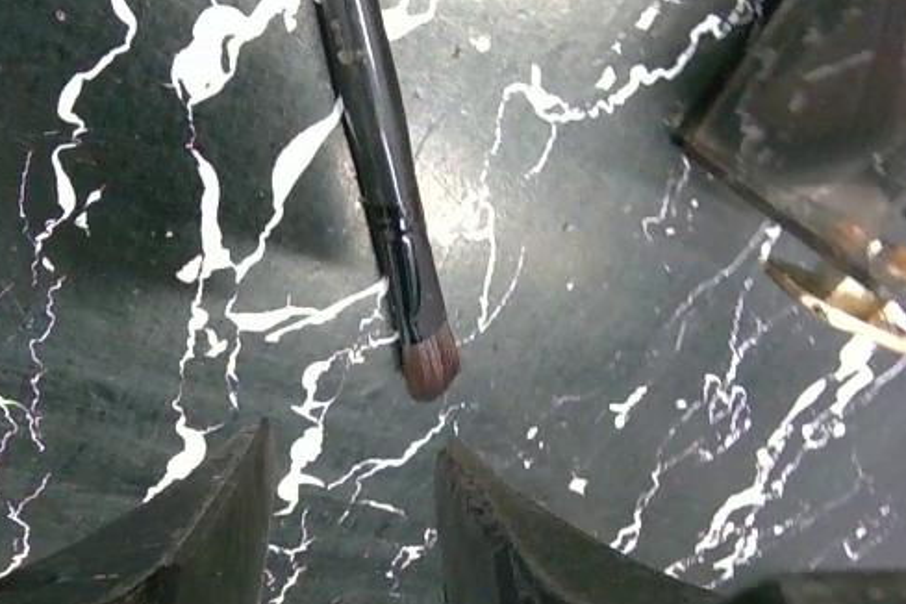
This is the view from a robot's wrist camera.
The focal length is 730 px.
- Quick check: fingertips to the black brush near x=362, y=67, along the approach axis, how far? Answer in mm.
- 62 mm
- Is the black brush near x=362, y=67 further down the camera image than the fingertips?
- no
